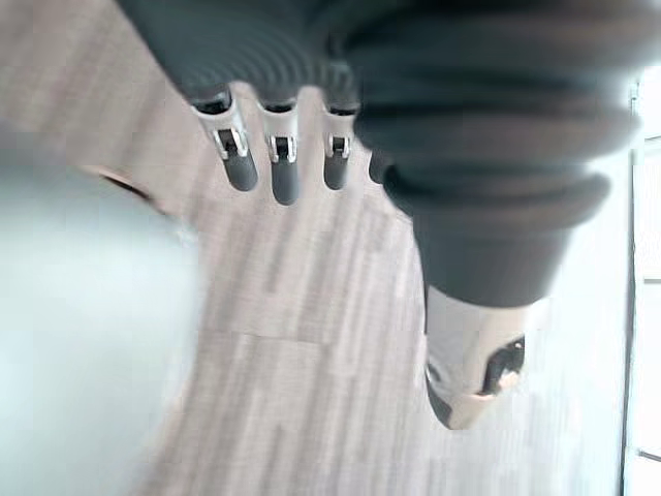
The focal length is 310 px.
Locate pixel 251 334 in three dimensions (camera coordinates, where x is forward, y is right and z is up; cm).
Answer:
(61.0, -17.0, -15.1)

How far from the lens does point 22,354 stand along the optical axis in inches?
3.47

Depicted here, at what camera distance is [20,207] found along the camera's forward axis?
0.09 metres

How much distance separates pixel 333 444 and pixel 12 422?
74.8cm

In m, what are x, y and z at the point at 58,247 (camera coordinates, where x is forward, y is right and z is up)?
(0.097, -0.087, 0.003)

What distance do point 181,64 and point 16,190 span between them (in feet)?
0.21

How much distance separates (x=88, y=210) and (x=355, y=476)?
0.86 metres

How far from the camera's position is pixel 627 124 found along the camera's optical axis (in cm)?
4.9

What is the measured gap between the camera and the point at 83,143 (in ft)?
1.53

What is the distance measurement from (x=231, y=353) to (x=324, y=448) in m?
0.33

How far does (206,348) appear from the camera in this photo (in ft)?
1.84

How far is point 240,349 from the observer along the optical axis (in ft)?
1.96

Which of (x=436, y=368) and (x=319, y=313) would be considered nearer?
(x=436, y=368)

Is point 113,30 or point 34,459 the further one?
point 113,30

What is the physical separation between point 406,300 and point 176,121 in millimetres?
666

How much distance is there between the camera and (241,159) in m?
0.15

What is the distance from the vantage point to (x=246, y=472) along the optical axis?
0.60m

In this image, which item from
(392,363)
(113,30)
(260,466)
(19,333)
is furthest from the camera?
(392,363)

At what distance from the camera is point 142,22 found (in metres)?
0.07

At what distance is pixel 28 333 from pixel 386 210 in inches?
30.57

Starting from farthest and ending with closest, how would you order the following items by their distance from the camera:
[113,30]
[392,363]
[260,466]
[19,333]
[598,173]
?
[392,363], [260,466], [113,30], [19,333], [598,173]

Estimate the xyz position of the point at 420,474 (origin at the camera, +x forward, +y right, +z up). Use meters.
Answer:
(0.891, 0.234, -0.621)

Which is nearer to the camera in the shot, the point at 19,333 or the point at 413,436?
the point at 19,333
